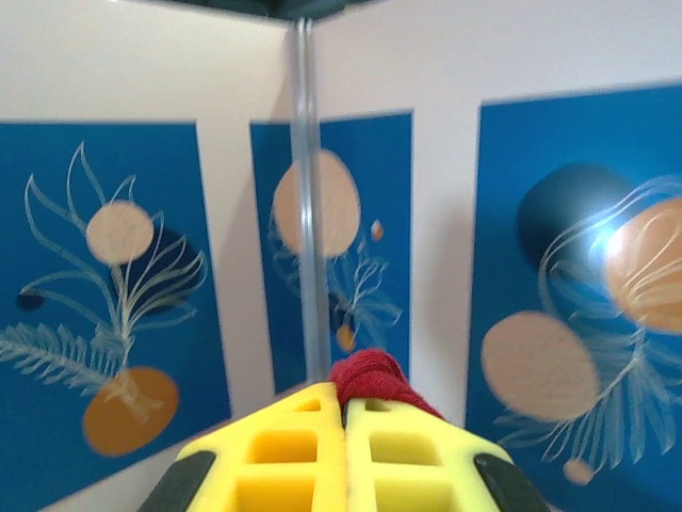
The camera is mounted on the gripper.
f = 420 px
### How far off is the point at (256,268) from whoever took this picture?
35 in

### Which sits in front relative to the camera, the point at (610,412) or the point at (389,191)?
the point at (610,412)

### between the point at (642,166) and the point at (46,50) which is further from camera
the point at (46,50)

### i need the depth for the point at (540,285)
23 in

### How far is the point at (540,285) located from the point at (642,166)?
8 in

### The point at (406,403): less than 7 in from camera? True or false?
true

